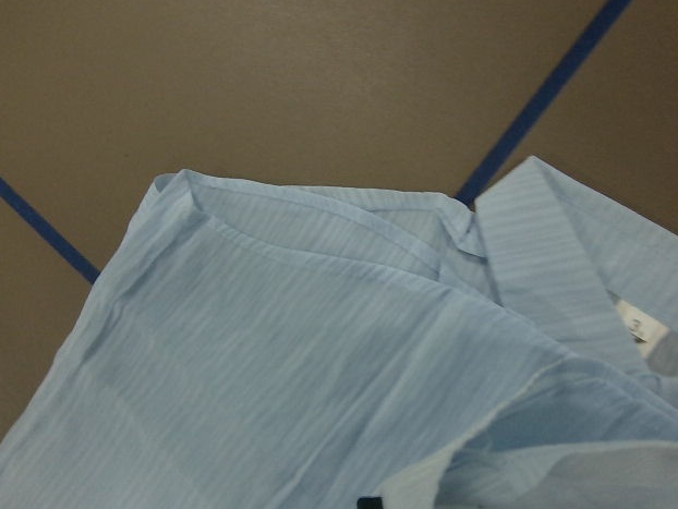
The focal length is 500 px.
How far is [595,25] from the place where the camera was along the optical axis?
26.4 centimetres

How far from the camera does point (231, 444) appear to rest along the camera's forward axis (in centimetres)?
28.8

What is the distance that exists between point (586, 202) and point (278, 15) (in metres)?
0.208

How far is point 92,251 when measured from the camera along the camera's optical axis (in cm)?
32.4

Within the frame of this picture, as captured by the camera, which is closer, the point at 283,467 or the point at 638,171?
the point at 638,171

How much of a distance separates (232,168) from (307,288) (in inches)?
3.45

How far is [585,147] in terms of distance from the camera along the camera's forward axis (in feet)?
0.850

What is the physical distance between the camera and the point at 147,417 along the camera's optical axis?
0.303 m

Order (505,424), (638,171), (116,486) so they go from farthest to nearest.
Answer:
(116,486) → (638,171) → (505,424)

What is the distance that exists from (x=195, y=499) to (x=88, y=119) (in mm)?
247

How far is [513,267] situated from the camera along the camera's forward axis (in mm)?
261

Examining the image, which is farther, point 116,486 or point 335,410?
point 116,486

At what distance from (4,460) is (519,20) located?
41.3cm

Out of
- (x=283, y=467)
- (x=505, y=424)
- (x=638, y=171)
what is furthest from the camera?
(x=283, y=467)

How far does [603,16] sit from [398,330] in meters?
0.198

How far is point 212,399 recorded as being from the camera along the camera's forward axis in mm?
294

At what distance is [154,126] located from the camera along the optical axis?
32.1 centimetres

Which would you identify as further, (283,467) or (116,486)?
(116,486)

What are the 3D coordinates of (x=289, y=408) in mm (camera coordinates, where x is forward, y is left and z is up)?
(283, 28, -86)

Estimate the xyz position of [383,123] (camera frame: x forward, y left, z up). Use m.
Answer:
(0.285, -0.025, 0.074)

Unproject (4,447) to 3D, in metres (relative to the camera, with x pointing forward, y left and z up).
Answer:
(0.328, 0.218, -0.126)

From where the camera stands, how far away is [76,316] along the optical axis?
32.3 cm
